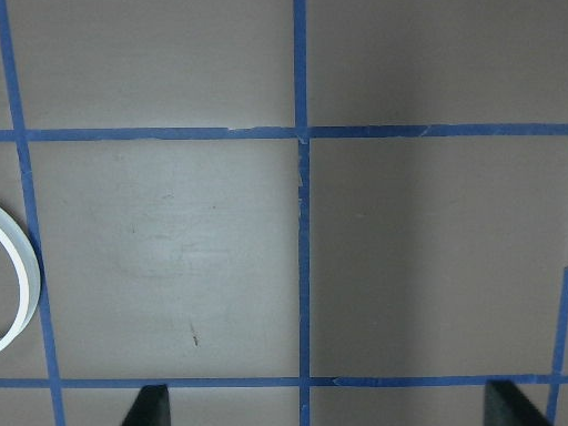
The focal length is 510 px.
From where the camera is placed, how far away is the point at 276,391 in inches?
19.58

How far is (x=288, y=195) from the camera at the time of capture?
1.466 ft

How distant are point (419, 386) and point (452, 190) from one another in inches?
7.62

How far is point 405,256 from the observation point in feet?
1.512

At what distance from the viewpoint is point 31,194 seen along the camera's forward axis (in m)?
0.448

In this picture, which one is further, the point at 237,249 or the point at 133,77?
the point at 237,249

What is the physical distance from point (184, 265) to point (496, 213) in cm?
27.9

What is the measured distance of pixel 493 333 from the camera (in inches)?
18.89

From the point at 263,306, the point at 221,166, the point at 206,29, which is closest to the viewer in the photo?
the point at 206,29

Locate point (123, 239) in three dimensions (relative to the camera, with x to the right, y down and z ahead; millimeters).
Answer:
(-143, 23, 458)

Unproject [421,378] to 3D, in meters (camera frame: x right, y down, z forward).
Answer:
(0.131, 0.158, 0.493)

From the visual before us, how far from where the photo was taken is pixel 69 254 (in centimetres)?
46.3

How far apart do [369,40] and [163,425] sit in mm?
352

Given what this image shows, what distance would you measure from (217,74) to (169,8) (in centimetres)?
6.3

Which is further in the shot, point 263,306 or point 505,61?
point 263,306

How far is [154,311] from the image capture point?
18.76 inches

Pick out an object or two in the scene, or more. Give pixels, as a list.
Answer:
- half-ring [31,282]

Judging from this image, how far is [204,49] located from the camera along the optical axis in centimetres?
41.5
